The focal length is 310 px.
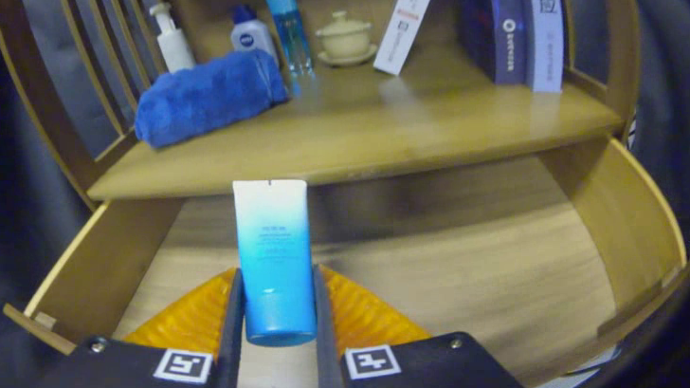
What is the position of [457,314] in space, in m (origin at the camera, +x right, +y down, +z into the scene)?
(0.097, 0.115, 0.229)

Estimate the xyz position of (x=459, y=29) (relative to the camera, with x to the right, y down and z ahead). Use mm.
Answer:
(206, -294, 422)

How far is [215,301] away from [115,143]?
0.955 feet

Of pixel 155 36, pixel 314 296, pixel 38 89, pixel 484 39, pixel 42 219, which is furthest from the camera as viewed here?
pixel 42 219

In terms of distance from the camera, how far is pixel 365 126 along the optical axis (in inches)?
10.31

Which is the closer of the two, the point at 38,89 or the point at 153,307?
the point at 38,89

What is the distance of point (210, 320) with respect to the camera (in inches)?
3.78

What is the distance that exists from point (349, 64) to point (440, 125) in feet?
0.714

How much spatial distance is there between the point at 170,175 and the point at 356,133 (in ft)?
0.552

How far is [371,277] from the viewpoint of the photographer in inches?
10.56

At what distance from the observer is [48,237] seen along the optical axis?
18.39 inches

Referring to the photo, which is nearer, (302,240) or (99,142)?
(302,240)

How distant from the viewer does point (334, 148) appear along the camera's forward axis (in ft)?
0.789

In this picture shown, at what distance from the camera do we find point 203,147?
27.3 cm

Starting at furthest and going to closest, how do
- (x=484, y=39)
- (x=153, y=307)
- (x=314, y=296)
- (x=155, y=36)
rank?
1. (x=155, y=36)
2. (x=484, y=39)
3. (x=153, y=307)
4. (x=314, y=296)

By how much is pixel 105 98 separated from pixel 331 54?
30.5 centimetres

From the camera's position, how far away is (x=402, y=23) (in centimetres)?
29.8

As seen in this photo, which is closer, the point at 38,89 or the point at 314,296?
the point at 314,296

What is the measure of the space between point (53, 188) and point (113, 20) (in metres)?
0.487

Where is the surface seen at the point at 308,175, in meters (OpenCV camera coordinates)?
(-0.026, -0.015, 0.221)

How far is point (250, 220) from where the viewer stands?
0.136 m

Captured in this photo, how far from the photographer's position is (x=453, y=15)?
1.373ft

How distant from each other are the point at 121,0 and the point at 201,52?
0.195 meters
